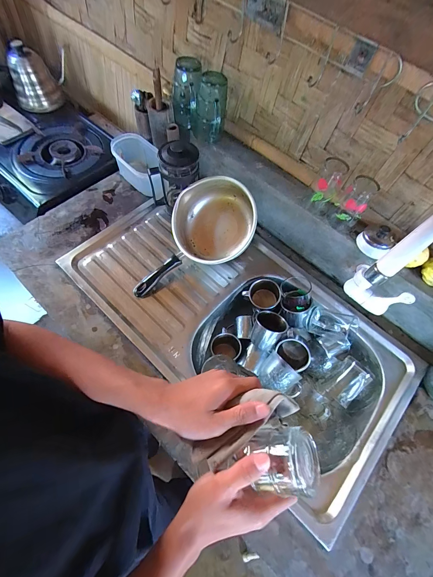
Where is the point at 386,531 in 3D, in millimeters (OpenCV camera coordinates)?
(285, 409, 451)

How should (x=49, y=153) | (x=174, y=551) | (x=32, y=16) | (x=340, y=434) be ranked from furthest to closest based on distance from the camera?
(x=32, y=16) > (x=49, y=153) > (x=340, y=434) > (x=174, y=551)

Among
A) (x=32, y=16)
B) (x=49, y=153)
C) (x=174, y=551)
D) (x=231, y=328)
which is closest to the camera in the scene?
(x=174, y=551)

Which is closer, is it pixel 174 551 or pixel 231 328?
pixel 174 551

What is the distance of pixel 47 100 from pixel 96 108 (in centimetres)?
17.4

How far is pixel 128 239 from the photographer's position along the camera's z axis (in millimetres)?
681

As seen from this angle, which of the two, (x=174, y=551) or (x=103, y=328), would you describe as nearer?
(x=174, y=551)

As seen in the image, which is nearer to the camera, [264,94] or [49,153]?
[264,94]

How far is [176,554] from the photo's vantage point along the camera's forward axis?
0.270m

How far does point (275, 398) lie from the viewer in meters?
0.309

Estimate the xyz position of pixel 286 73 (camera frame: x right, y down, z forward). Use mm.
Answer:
(137, -419, 523)

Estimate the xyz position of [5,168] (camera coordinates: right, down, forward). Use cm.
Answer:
(-63.2, -36.0, 80.4)

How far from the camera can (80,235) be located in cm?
67.6

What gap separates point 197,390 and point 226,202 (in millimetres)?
472

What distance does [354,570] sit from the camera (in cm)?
42.7

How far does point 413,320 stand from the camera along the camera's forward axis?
0.572 metres

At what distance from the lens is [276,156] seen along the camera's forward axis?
0.642 meters

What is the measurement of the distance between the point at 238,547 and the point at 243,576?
85 millimetres

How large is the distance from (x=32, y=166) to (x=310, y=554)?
3.609 ft

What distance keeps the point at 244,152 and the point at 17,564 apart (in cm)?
73.9

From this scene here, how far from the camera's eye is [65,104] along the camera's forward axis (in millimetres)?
946

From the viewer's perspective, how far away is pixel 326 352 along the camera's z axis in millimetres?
615

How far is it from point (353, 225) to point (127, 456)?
1.874 ft
